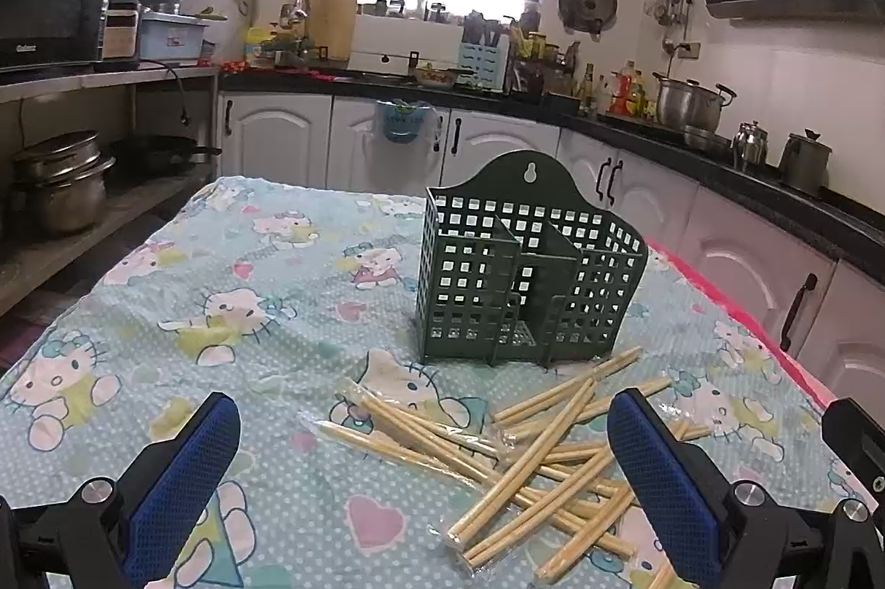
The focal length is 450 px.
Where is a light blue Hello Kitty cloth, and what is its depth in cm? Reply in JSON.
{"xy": [313, 580], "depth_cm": 17.1}
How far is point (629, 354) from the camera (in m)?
0.37
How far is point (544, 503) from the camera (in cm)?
21.6
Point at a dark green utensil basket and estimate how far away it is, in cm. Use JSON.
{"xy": [528, 271], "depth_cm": 34.8}
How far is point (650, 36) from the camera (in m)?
1.70
